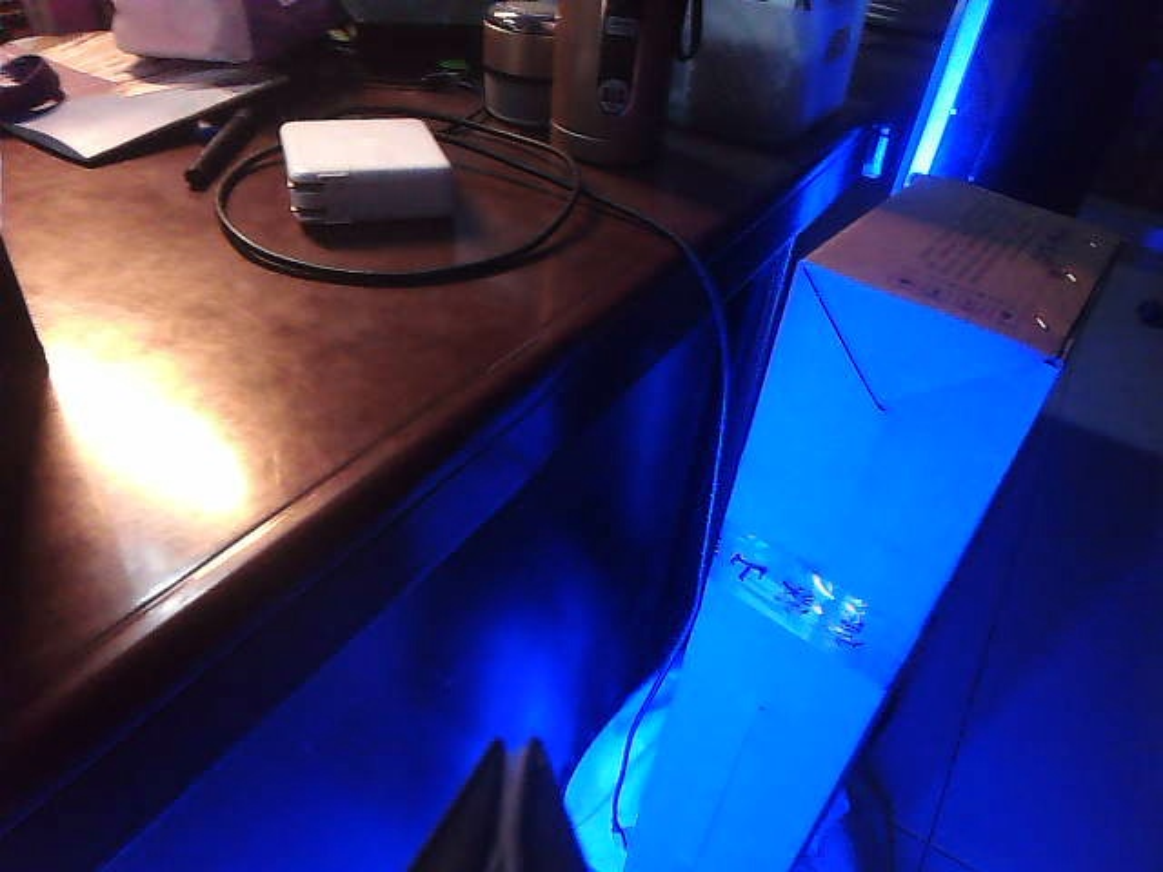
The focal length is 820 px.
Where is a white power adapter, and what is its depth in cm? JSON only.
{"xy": [353, 168], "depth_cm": 40.5}
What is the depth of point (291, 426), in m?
0.291
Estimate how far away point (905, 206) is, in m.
0.427
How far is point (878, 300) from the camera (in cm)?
35.3
